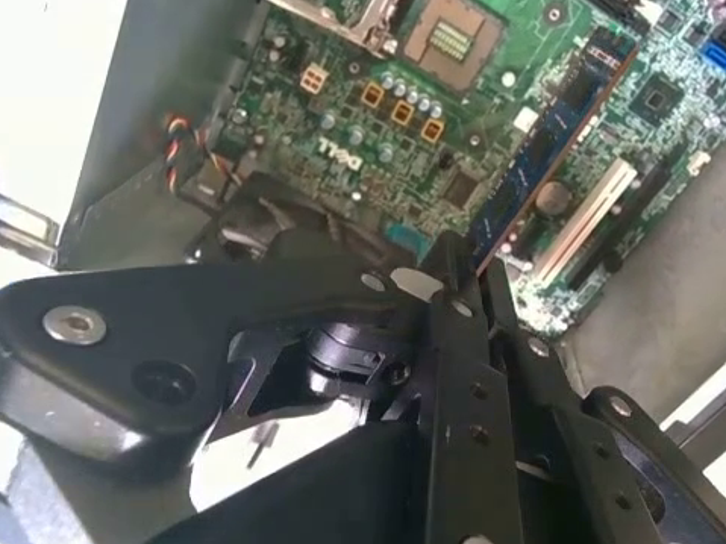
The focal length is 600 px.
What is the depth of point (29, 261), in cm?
19.9
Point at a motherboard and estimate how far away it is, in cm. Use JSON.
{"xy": [522, 90], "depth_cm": 31.9}
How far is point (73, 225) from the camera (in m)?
0.213
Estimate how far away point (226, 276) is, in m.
0.093
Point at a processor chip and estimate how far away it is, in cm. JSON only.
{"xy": [450, 44], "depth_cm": 30.7}
